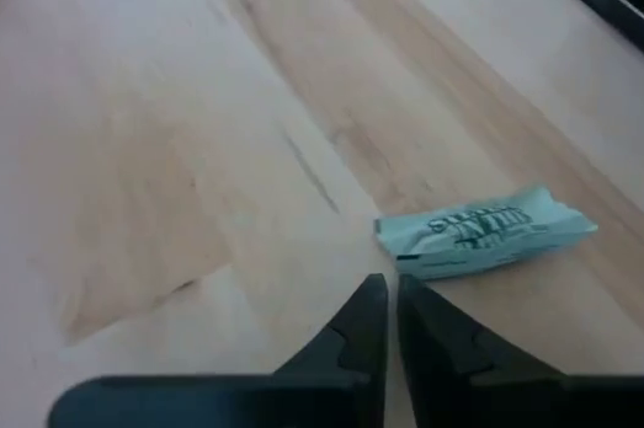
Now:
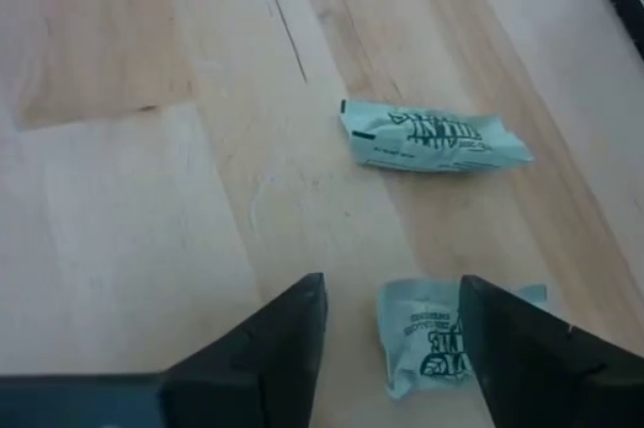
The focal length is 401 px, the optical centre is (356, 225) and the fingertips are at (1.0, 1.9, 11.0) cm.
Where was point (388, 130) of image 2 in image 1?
[432, 243]
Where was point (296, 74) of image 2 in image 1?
[322, 205]
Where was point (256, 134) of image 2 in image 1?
[298, 278]
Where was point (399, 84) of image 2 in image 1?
[430, 182]
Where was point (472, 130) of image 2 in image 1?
[519, 214]
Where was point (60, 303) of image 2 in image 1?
out of view
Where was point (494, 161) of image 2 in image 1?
[554, 241]
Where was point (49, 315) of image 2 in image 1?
out of view
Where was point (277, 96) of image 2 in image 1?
[309, 232]
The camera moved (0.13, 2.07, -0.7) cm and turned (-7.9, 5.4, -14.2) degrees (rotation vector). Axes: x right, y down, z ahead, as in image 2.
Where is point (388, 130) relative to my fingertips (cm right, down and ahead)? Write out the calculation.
Match in image 1: (432, 243)
Lens distortion: small
Without the rotation = (432, 243) rotated by (7.9, -5.4, 14.2) degrees = (394, 202)
Parallax in y = 202 − 130 = 72 px
Pixels from centre = 202 − 225 = -23 px
Depth = (focal length × move down − pixels from centre × move ahead) ÷ parallax = (401 × 2.07 − (-23) × (-0.7)) ÷ 72 = (830.07 − 16.1) ÷ 72 = 813.97 ÷ 72 = 11.3 cm
Right of the camera = (x − centre x) × depth ÷ focal length = (388 − 356) × 11.3 ÷ 401 = 0.9 cm
Down from the camera = (y − centre y) × depth ÷ focal length = (130 − 225) × 11.3 ÷ 401 = -2.7 cm
From the fingertips = (right, down, depth) − fingertips = (0.9, -2.7, 11.3) − (1.0, 1.9, 11.0) = (-0.1, -4.6, 0.3) cm
Between the fingers? no
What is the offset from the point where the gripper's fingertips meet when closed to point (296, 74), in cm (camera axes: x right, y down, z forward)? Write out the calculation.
Match in image 1: (322, 205)
Lens distortion: small
Without the rotation = (322, 205) rotated by (7.9, -5.4, 14.2) degrees = (296, 136)
Parallax in y = 136 − 74 = 62 px
Pixels from centre = 136 − 225 = -89 px
Depth = (focal length × move down − pixels from centre × move ahead) ÷ parallax = (401 × 2.07 − (-89) × (-0.7)) ÷ 62 = (830.07 − 62.3) ÷ 62 = 767.77 ÷ 62 = 12.4 cm
Right of the camera = (x − centre x) × depth ÷ focal length = (296 − 356) × 12.4 ÷ 401 = -1.9 cm
Down from the camera = (y − centre y) × depth ÷ focal length = (74 − 225) × 12.4 ÷ 401 = -4.7 cm
From the fingertips = (right, down, depth) − fingertips = (-1.9, -4.7, 12.4) − (1.0, 1.9, 11.0) = (-2.9, -6.6, 1.4) cm
Between the fingers? no
